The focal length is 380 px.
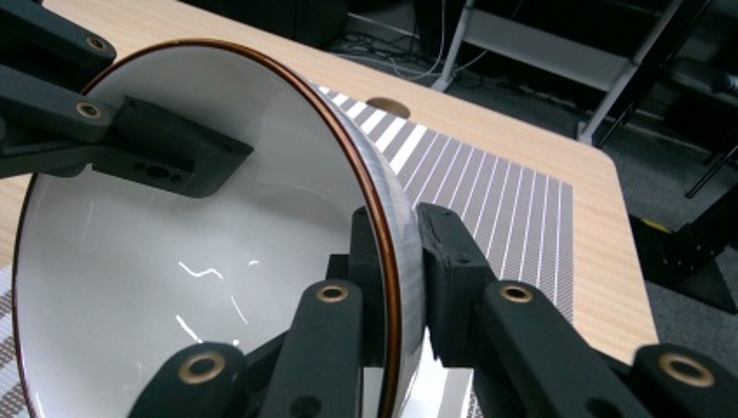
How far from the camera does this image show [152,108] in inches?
4.07

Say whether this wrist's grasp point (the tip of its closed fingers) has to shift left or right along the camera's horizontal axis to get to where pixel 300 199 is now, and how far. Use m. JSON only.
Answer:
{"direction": "left", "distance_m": 0.033}

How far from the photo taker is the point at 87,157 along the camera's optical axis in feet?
0.303

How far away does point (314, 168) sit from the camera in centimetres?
11.8

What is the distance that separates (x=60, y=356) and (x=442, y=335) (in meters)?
0.120

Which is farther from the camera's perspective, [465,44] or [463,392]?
[465,44]

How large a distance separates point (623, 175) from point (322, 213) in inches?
78.98

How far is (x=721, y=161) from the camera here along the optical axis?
5.471 ft

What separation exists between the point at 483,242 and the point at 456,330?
8.65 inches

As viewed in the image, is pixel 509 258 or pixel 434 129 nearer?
pixel 509 258

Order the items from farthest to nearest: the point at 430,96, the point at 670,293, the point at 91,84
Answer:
the point at 670,293 → the point at 430,96 → the point at 91,84

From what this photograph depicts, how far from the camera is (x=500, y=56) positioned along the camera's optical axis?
2.065 metres

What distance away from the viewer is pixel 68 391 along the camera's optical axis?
0.115 m

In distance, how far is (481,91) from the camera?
2.058 meters

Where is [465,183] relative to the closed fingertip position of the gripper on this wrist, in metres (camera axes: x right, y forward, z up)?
(0.077, 0.220, 0.028)

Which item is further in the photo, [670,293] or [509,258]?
[670,293]

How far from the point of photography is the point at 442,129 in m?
0.395

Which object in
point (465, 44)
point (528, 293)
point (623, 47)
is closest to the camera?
point (528, 293)

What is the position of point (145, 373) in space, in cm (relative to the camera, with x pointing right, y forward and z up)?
(-7.5, 12.6, -5.5)

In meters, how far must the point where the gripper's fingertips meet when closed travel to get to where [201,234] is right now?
0.073

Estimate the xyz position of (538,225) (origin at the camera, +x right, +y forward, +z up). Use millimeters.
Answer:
(140, 310, -14)

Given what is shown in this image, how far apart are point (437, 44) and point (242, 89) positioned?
7.154 feet

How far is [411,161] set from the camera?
0.341 metres

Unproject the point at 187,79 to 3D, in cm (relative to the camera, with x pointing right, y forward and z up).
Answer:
(-4.5, 9.3, 3.2)

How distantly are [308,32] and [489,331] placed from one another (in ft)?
6.329

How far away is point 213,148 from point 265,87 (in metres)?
0.027

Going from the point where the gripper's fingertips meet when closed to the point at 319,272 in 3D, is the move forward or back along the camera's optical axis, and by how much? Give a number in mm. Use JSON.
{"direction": "forward", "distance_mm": 25}
